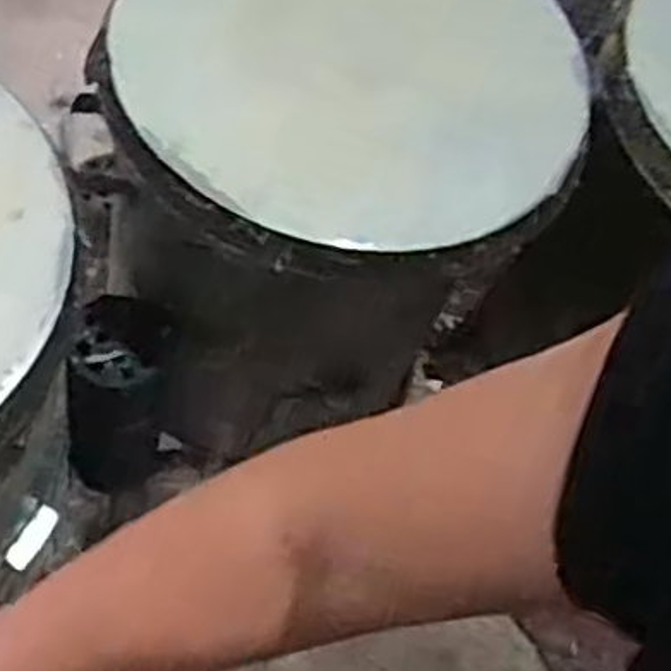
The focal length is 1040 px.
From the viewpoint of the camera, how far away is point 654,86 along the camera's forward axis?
106.9 cm

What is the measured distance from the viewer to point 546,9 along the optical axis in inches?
38.34

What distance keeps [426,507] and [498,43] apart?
2.181 feet

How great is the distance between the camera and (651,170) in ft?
3.010

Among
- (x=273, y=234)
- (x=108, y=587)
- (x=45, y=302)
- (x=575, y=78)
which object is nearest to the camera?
(x=108, y=587)

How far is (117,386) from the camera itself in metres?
0.941

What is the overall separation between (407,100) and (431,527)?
57.5cm

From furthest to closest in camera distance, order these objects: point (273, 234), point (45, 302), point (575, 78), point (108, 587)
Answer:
point (575, 78) → point (273, 234) → point (45, 302) → point (108, 587)

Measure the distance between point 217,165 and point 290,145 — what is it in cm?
6.3

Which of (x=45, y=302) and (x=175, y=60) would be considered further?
(x=175, y=60)

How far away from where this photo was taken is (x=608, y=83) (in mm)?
938

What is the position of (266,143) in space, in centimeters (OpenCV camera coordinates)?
(-5.4, -15.0, 80.5)

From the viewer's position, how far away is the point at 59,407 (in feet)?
2.967

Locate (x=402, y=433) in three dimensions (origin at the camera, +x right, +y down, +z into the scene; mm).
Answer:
(22, 34, 381)

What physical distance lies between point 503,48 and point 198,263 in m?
0.326

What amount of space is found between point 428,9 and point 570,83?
0.453 feet

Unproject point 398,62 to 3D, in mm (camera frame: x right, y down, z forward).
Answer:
(53, -232, 889)

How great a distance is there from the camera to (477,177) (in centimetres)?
84.7

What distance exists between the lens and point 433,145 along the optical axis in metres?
0.852

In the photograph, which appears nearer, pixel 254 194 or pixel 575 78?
pixel 254 194

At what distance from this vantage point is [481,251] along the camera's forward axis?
2.708ft

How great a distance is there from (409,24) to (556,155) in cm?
17.7
